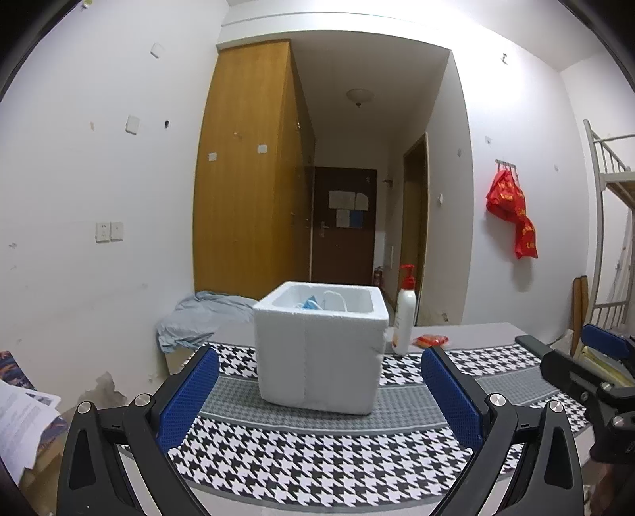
Report the point-to-point distance between point <513, 354> and point <382, 120>. [feet] Around 10.6 feet, point to point.
Estimate depth: point <177, 250>. [feet] Point <177, 250> sits about 4.4 feet away.
How far is point <374, 359> from me, looking through this camera? [feet] Roughly 1.0 feet.
Camera distance of point <236, 197>? [feet] Close to 4.7 feet.
